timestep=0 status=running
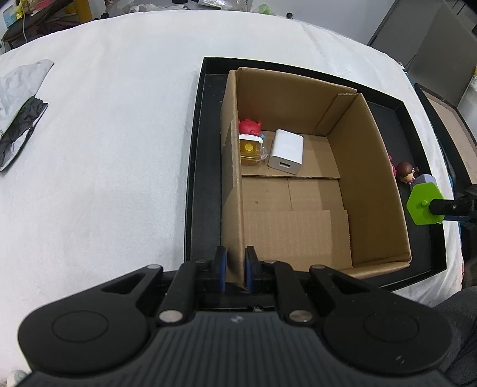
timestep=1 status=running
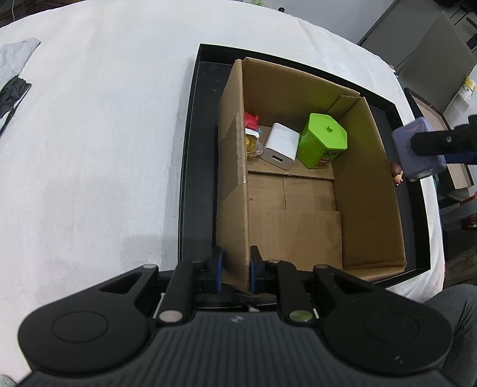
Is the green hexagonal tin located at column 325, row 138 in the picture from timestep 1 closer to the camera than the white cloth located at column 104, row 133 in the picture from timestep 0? yes
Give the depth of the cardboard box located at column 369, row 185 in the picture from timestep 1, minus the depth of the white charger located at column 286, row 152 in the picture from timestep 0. -3.7cm
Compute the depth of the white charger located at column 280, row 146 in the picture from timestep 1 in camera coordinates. approximately 23.9cm
